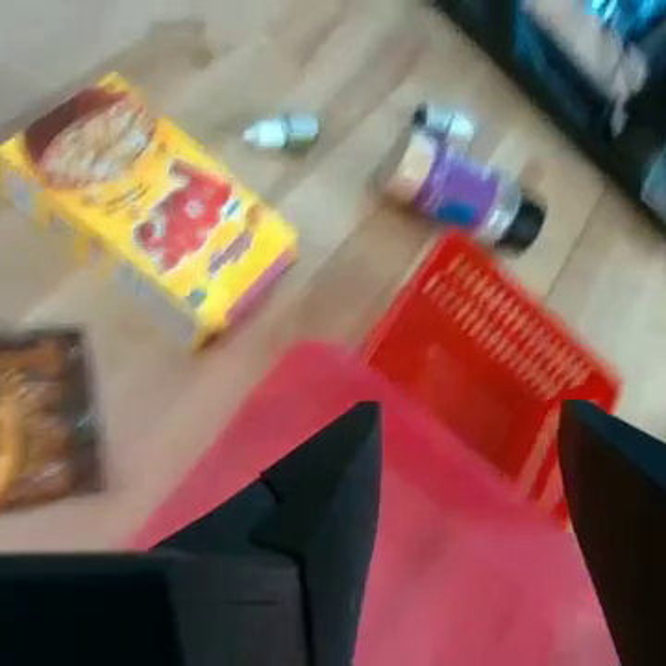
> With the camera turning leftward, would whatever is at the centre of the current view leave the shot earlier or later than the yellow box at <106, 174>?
Earlier
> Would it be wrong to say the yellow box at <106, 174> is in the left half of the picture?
No
